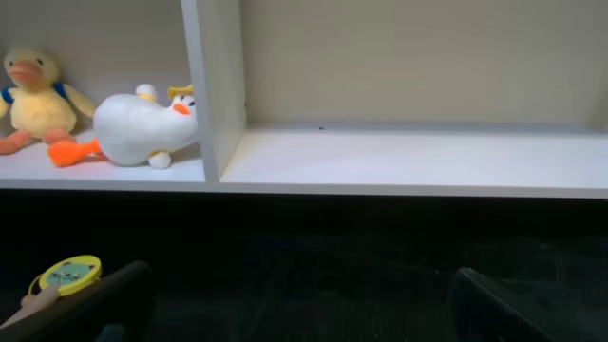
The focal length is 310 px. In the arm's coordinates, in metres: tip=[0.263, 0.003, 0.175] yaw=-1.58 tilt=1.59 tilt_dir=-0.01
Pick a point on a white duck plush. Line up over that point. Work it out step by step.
White duck plush: at (144, 129)
Going straight down, the gripper lands: below the picture
Offset right in the picture: about -0.158 m
Offset up in the picture: about 0.209 m
Picture right, in the arm's axes = (cos(yaw), sin(yaw)) = (cos(-1.58), sin(-1.58)) = (-0.009, -1.000)
Picture up, in the arm's axes = (-sin(yaw), cos(yaw)) = (1.000, -0.009)
Move = offset right * picture right + offset up * picture up = -0.158 * (-0.009, -1.000) + 0.209 * (1.000, -0.009) = (0.210, 0.156) m
New position = tip + move = (0.263, 0.003) + (0.210, 0.156) = (0.473, 0.159) m
Length of the move = sqrt(0.210^2 + 0.156^2) = 0.262 m
Already lined up (within 0.02 m)? 0.262 >= 0.02, so no
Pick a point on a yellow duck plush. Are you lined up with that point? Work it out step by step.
Yellow duck plush: at (43, 115)
Going straight down, the gripper lands: below the picture
Offset right in the picture: about -0.308 m
Offset up in the picture: about 0.269 m
Picture right, in the arm's axes = (cos(yaw), sin(yaw)) = (cos(-1.58), sin(-1.58)) = (-0.009, -1.000)
Picture up, in the arm's axes = (-sin(yaw), cos(yaw)) = (1.000, -0.009)
Move = offset right * picture right + offset up * picture up = -0.308 * (-0.009, -1.000) + 0.269 * (1.000, -0.009) = (0.272, 0.306) m
New position = tip + move = (0.263, 0.003) + (0.272, 0.306) = (0.535, 0.309) m
Length of the move = sqrt(0.272^2 + 0.306^2) = 0.409 m
Lined up (within 0.02 m)? 0.409 >= 0.02, so no
